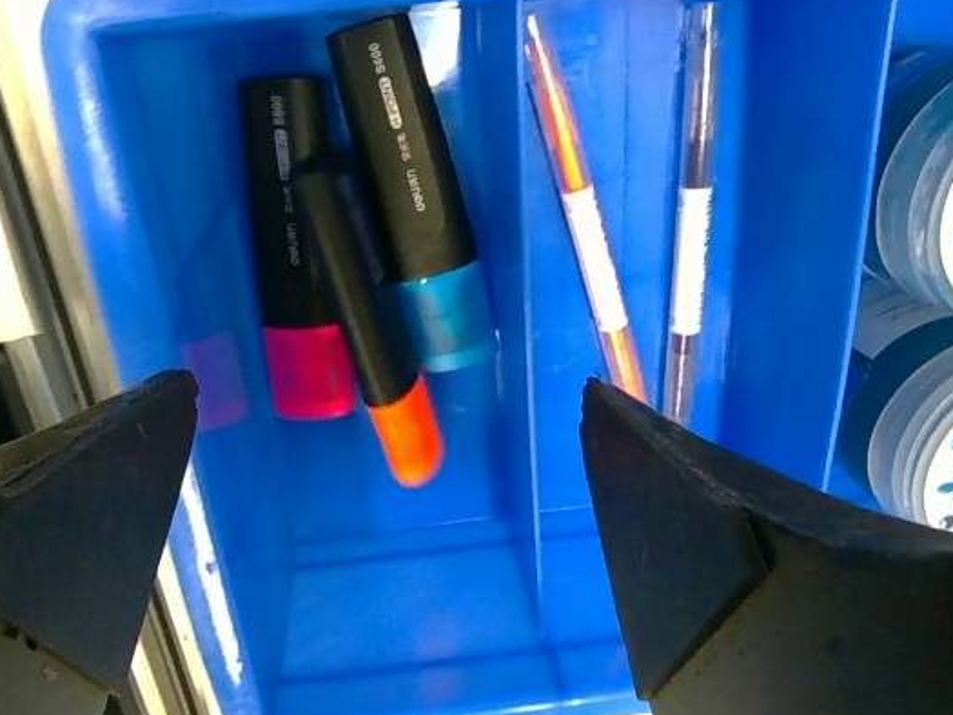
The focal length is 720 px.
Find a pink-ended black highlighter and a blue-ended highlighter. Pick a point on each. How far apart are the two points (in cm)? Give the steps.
Pink-ended black highlighter: at (285, 111), depth ~ 20.1 cm
Blue-ended highlighter: at (385, 93), depth ~ 19.6 cm
Gap across the image ~ 2.9 cm
Depth gap = 20.1 - 19.6 = 0.5 cm
Distance = sqrt(gap across the image**2 + depth gap**2) = sqrt(2.9**2 + 0.5**2) = 2.9 cm
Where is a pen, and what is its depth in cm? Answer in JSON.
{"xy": [550, 98], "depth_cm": 20.9}
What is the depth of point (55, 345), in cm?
23.5
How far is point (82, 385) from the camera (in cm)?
24.6
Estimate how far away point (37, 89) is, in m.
0.208
